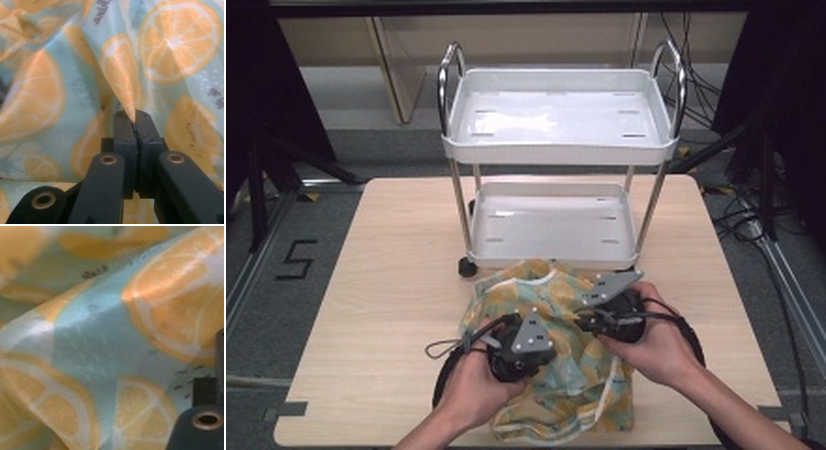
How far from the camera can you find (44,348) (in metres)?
0.10

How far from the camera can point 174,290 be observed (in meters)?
0.10

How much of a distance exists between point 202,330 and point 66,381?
0.04 metres

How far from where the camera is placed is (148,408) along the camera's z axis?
0.11 metres

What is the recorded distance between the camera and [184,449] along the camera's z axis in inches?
2.46

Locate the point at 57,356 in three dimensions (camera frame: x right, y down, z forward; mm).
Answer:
(-12, 4, 102)

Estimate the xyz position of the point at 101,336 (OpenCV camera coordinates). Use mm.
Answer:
(-2, 0, 98)

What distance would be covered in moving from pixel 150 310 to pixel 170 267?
0.039 ft

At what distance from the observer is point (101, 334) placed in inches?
3.83

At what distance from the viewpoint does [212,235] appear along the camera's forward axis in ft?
0.29

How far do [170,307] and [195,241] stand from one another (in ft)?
0.06

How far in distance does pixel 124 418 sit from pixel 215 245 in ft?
0.17

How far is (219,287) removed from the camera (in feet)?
0.31

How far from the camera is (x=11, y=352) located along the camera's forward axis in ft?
0.34

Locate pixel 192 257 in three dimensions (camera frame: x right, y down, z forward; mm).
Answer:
(19, -19, 94)

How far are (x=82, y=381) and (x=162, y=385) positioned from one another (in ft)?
0.07

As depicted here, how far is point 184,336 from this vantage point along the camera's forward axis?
3.82 inches
